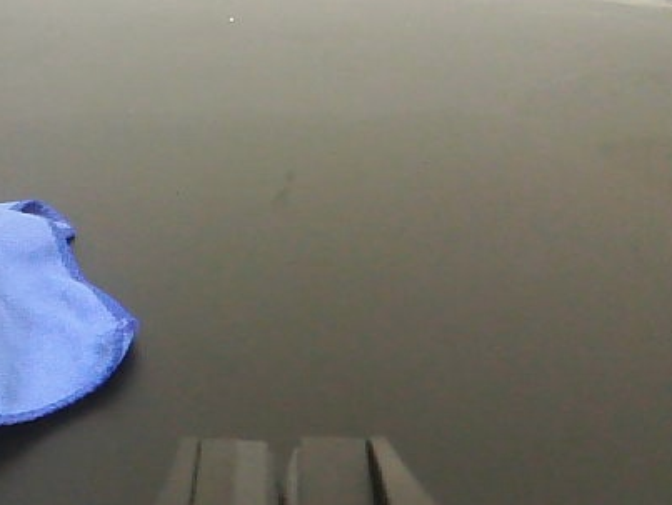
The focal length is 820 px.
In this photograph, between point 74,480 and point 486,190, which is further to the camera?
point 486,190

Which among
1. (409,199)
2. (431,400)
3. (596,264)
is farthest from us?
(409,199)

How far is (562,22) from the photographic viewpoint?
0.781 meters

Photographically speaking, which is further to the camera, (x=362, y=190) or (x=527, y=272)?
(x=362, y=190)

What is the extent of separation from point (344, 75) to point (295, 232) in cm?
23.7

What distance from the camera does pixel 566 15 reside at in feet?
2.629

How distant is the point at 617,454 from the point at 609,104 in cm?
36.4

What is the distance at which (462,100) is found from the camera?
60.8cm

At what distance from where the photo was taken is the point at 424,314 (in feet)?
1.262

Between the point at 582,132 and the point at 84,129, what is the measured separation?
330 mm

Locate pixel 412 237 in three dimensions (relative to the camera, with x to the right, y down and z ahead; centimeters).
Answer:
(4.0, -0.8, 44.2)

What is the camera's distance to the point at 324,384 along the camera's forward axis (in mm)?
338

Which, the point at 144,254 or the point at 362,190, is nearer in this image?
the point at 144,254

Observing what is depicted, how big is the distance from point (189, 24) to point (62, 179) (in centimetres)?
29.5

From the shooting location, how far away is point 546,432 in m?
0.326

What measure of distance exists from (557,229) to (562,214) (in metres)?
0.018

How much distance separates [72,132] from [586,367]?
1.114ft

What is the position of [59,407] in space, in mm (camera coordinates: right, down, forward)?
(-106, 59, 309)

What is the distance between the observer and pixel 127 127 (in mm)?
531

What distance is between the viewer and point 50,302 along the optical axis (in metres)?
0.365

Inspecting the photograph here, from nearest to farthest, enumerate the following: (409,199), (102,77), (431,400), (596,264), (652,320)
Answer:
(431,400) → (652,320) → (596,264) → (409,199) → (102,77)

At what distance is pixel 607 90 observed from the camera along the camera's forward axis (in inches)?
25.31

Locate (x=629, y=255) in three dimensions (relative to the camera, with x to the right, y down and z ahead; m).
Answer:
(0.151, 0.002, 0.442)
